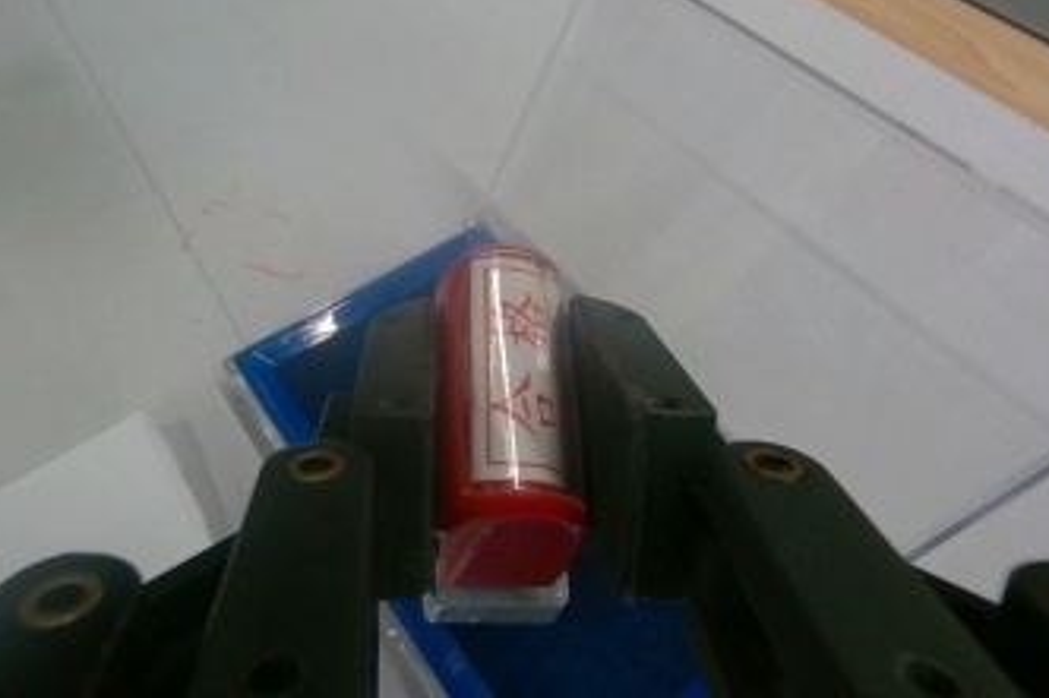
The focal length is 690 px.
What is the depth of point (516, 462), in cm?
8.5
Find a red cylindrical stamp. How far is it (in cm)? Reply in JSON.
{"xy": [510, 506], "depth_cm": 8.2}
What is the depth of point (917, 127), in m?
0.268
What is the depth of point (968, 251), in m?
0.228
